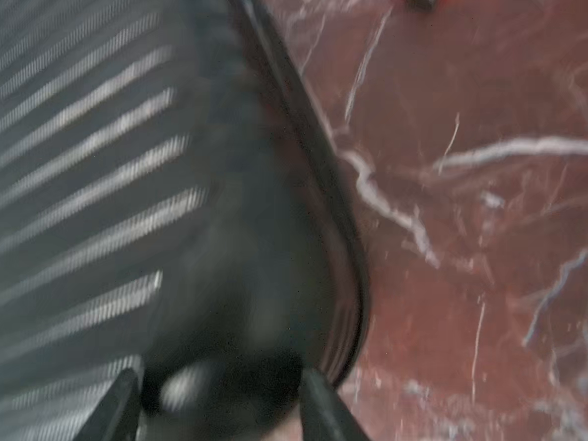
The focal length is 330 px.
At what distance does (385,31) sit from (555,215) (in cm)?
20.0

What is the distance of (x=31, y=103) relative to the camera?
0.124 meters

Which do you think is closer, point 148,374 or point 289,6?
point 148,374

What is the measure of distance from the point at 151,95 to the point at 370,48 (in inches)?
11.19

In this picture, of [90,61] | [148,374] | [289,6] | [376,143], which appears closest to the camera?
[148,374]

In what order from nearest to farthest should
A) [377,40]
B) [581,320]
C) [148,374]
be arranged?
[148,374], [581,320], [377,40]

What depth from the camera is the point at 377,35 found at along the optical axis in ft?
1.128

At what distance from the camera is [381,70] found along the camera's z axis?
1.100 ft

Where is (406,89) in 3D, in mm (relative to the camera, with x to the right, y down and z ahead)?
(96, -111, 325)

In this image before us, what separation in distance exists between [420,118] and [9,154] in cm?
30.5

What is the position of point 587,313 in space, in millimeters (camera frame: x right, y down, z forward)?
(179, 53, 263)

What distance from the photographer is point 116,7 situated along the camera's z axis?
4.98 inches

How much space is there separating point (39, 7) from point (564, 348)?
36.3 centimetres

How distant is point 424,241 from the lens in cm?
29.4

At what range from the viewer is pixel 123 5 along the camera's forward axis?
0.126 m

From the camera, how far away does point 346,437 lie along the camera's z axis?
0.076m

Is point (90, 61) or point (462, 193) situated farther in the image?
point (462, 193)

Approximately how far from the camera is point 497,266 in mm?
280

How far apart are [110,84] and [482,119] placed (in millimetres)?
287

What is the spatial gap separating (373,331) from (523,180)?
0.494ft

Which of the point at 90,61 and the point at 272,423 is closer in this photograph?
the point at 272,423

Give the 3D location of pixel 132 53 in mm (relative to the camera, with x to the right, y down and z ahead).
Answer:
(-64, -62, 119)

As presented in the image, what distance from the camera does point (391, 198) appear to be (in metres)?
0.307
